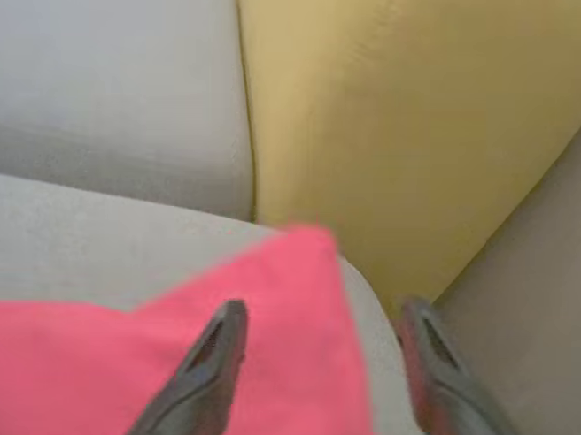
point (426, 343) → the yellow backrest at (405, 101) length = 0.376 metres
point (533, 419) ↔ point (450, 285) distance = 0.213 metres
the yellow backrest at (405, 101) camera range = 0.427 metres
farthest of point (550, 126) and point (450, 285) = Point (450, 285)
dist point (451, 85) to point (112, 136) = 0.350 metres
